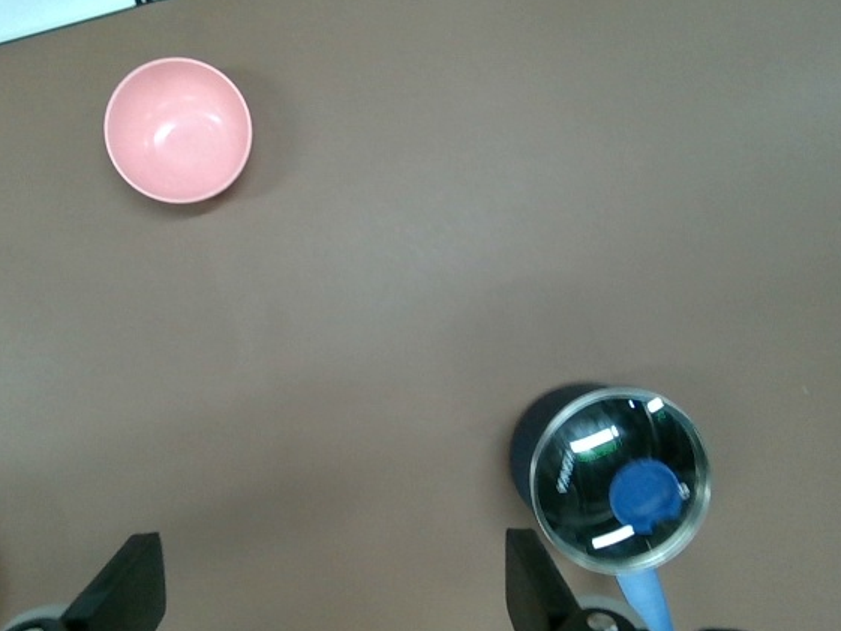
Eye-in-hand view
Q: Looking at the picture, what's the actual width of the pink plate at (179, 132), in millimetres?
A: About 132 mm.
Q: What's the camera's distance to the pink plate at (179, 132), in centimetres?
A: About 55.9 cm.
